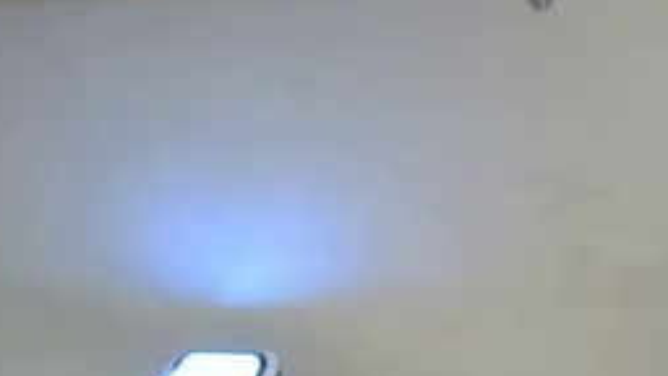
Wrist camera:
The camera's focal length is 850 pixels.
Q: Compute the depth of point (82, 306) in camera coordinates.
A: 72.4 centimeters
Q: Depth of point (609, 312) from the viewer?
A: 61.3 centimeters
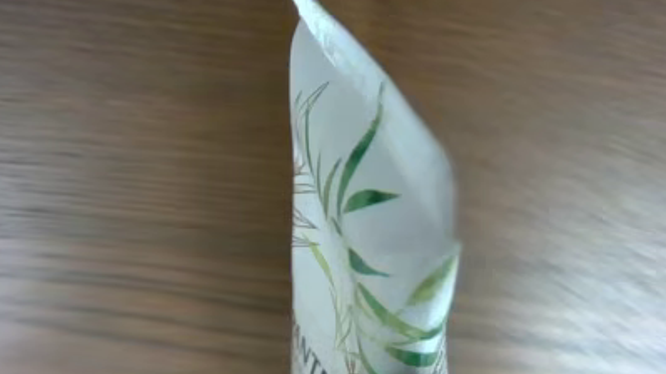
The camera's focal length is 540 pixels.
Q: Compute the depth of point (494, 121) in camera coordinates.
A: 13.6 centimeters
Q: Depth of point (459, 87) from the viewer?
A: 13.3 centimeters
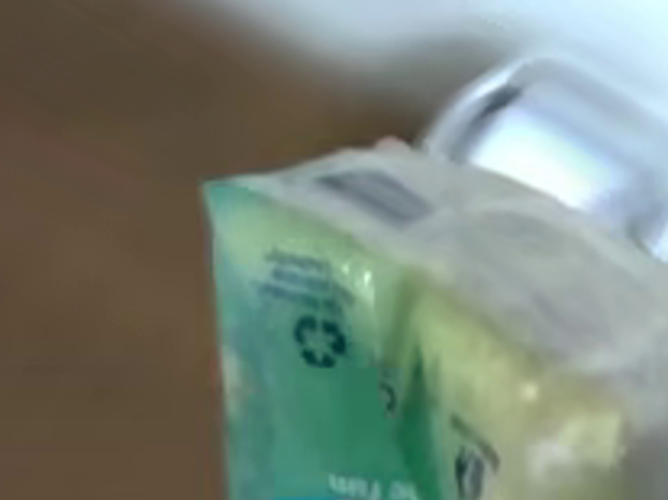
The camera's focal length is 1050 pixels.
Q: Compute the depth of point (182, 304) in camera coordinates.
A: 39.8 centimeters
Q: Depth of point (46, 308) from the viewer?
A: 39.5 centimeters
